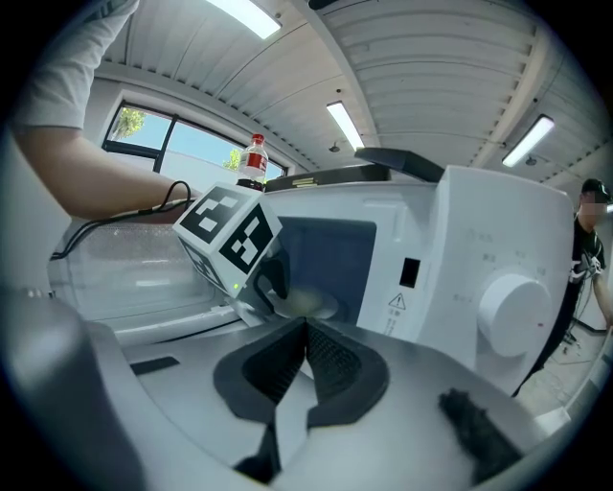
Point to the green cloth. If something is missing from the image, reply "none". none
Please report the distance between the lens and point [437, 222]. Around 0.071 meters.
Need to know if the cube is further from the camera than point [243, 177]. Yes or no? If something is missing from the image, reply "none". No.
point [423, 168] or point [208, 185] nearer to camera Point [423, 168].
